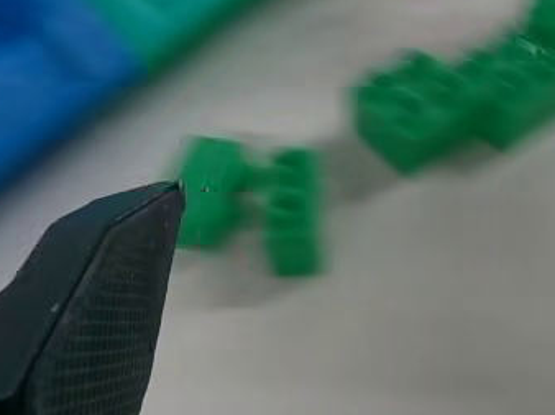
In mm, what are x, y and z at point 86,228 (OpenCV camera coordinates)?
(-22, 2, 78)

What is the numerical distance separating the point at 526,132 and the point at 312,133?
0.070m

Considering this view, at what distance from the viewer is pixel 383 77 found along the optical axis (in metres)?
0.209

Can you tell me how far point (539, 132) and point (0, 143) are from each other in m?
0.163

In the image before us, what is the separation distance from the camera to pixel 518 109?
7.53 inches

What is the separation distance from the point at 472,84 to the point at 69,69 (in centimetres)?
12.6

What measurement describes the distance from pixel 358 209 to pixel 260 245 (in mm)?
31

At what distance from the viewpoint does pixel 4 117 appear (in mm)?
196

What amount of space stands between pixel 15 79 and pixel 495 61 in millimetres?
149

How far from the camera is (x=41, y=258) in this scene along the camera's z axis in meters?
0.074

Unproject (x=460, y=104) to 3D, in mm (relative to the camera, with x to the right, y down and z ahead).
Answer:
(57, -33, 198)

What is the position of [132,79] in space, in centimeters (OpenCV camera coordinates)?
(-4.8, -4.3, 22.0)

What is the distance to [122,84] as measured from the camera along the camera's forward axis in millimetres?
217

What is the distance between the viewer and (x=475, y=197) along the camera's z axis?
0.187 m

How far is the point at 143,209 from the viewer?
0.087m

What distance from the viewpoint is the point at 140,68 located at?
22.1 cm

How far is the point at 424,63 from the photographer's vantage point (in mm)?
209
